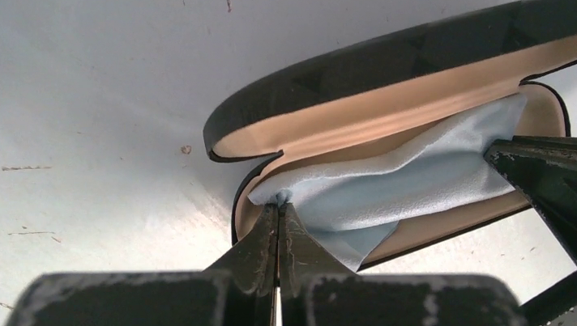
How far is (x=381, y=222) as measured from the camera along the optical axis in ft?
0.525

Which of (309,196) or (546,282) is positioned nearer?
(309,196)

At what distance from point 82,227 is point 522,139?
7.63 inches

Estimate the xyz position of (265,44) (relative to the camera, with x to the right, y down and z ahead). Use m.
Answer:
(-0.009, -0.044, 0.131)

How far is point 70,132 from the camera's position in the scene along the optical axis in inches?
4.89

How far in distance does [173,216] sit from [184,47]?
7.1cm

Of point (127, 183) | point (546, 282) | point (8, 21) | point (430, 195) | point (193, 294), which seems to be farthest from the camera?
point (546, 282)

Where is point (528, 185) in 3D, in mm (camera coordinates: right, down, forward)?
(105, 10, 152)

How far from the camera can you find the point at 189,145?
5.46 inches

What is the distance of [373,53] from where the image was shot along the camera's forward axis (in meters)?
0.116

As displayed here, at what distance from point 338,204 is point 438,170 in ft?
0.167

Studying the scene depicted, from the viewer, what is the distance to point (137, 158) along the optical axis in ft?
0.443

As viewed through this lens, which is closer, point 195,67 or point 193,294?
point 193,294

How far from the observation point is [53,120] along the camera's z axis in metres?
0.121

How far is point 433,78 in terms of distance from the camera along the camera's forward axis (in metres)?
0.131

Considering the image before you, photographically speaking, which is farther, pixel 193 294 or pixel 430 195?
pixel 430 195

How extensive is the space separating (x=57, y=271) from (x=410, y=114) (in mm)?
166

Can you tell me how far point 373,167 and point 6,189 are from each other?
0.143m

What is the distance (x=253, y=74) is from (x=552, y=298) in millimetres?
297

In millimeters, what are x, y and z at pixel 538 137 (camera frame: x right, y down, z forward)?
(108, -11, 152)

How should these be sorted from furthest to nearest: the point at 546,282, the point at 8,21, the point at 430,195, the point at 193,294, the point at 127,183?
the point at 546,282 > the point at 430,195 > the point at 127,183 > the point at 8,21 > the point at 193,294

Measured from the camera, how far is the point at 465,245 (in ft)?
0.700

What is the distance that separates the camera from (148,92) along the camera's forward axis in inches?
4.97
